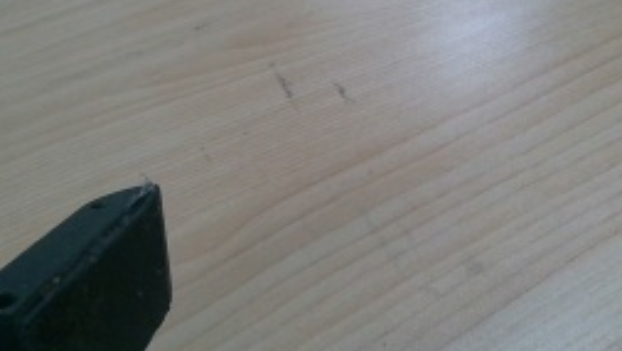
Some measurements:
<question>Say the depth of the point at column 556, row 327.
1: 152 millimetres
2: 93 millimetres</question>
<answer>1</answer>
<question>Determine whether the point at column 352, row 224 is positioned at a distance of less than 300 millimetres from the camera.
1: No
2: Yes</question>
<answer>2</answer>
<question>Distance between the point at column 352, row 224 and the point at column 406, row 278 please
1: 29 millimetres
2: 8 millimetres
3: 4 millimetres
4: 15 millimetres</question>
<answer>1</answer>
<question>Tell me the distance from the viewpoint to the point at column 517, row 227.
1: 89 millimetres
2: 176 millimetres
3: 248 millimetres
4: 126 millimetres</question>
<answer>2</answer>
